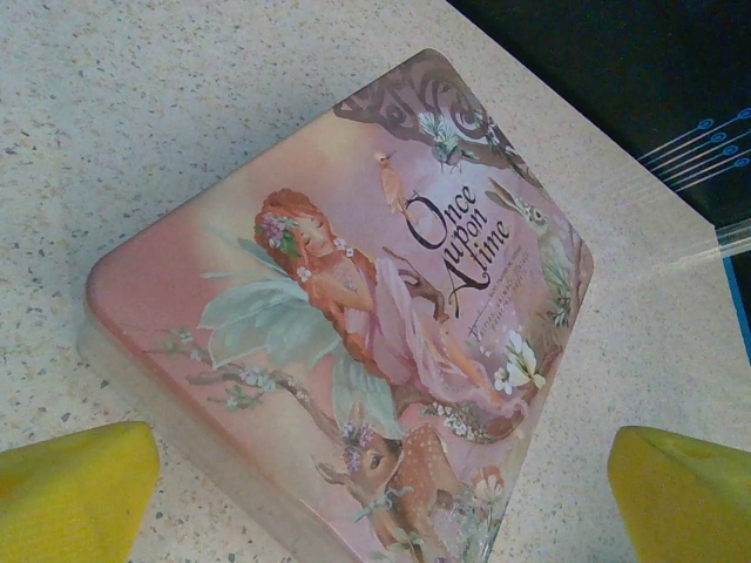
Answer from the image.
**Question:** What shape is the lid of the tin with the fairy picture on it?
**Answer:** The lid is roughly square with rounded corners.

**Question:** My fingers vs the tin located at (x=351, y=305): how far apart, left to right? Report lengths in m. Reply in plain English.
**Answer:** Centering the tool tip on the tin located at (x=351, y=305) calls for a sideways translation of 0.012 meters left.

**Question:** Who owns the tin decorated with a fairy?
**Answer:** Can't tell from the photo.

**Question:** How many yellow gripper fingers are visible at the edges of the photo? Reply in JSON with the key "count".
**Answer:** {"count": 2}

